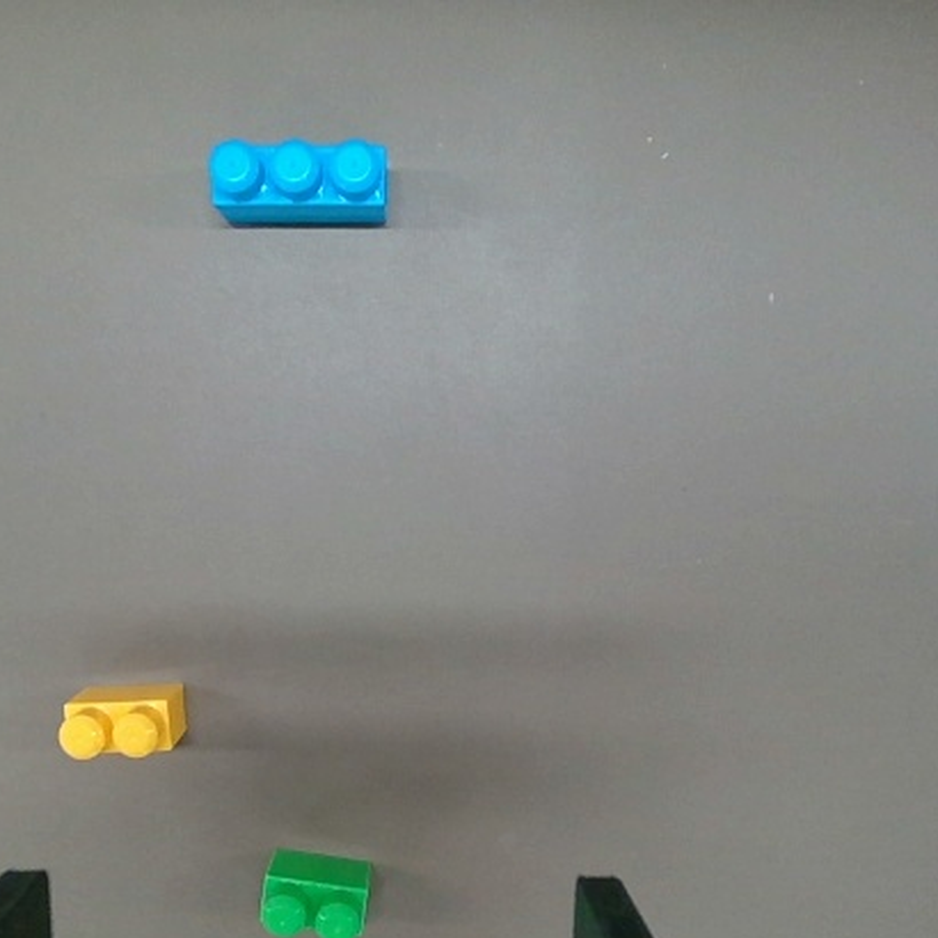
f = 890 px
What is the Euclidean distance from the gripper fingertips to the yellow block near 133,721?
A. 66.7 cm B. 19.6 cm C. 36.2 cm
C.
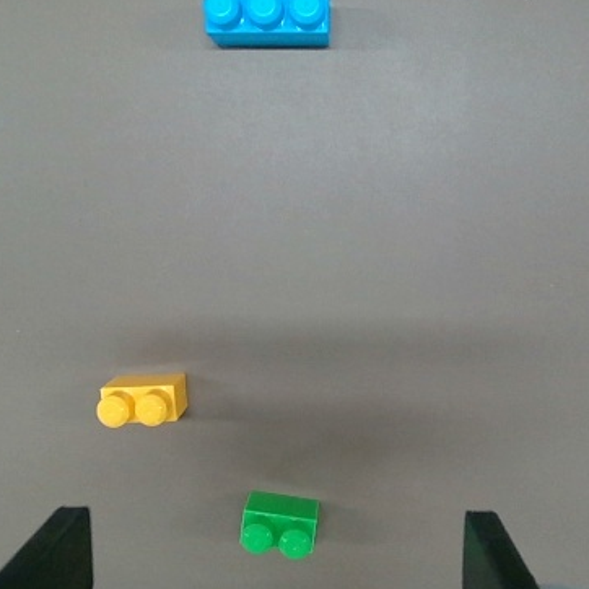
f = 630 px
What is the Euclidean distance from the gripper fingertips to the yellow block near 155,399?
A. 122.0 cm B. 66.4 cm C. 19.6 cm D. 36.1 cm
D.
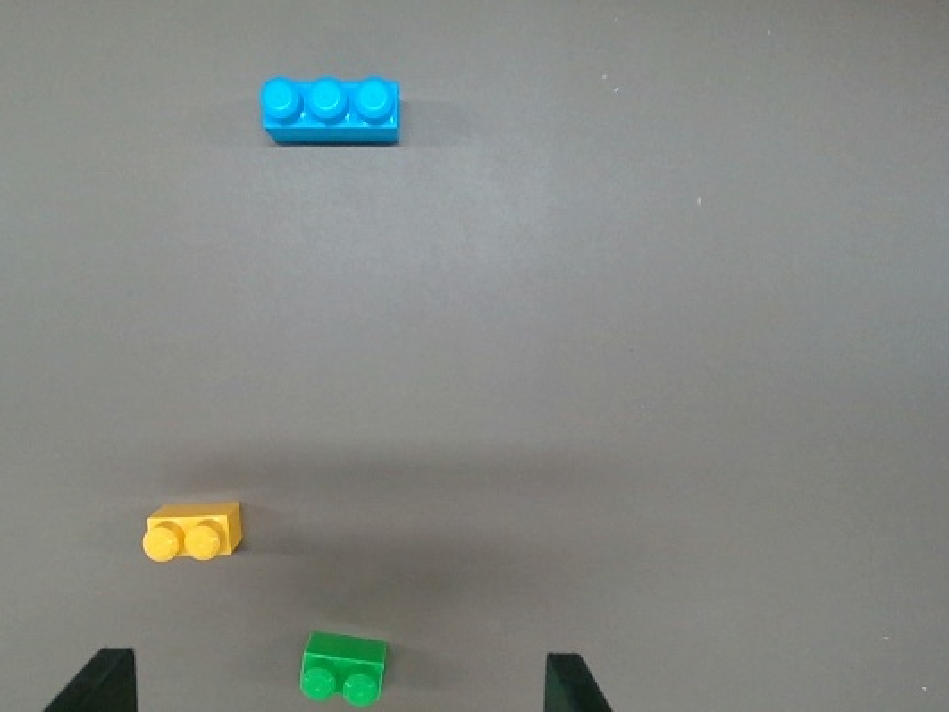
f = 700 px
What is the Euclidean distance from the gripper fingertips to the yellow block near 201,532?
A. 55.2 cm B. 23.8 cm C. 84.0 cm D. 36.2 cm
D.
